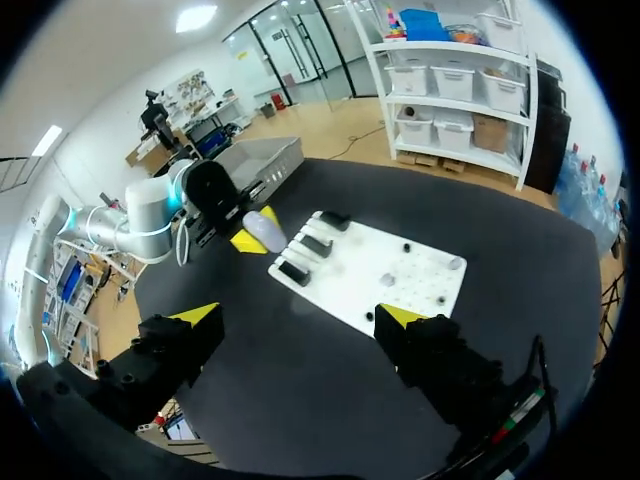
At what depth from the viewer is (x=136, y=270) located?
82.29 inches

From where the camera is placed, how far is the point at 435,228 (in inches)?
12.12

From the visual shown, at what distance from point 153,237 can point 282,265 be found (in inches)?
10.66

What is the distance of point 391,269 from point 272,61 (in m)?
4.48

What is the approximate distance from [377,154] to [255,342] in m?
1.89

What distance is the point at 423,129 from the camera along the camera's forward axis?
4.133 feet

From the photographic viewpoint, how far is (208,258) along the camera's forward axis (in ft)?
1.56

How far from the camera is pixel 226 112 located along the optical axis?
3.63m

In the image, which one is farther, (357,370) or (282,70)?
(282,70)

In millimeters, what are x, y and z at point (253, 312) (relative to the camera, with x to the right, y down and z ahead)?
(-92, 137, 340)

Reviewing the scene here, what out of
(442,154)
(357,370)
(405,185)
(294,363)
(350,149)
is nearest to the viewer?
(357,370)

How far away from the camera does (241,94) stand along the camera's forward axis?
3696 mm

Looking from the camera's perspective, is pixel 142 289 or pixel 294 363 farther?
pixel 142 289

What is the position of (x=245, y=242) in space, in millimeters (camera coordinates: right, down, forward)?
(-71, 11, 240)

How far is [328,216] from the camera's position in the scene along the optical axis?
37.2 cm

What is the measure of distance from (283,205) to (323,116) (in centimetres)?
293.3

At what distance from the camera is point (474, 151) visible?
3.750 feet
